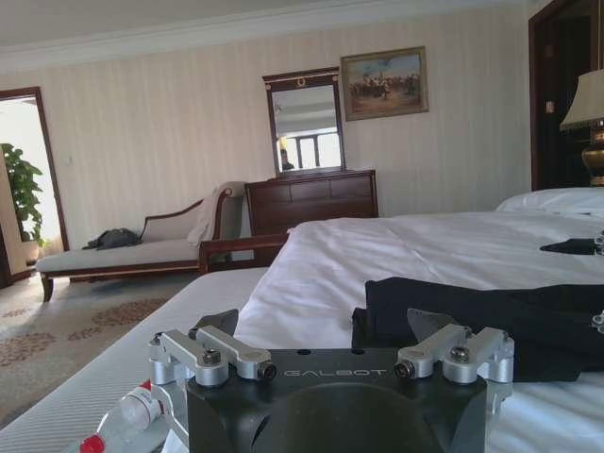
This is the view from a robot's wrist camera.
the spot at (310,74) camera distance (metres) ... 3.6
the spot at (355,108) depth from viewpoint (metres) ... 3.7
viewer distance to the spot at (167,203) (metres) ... 3.9
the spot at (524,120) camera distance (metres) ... 3.6
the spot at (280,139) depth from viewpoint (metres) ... 3.7
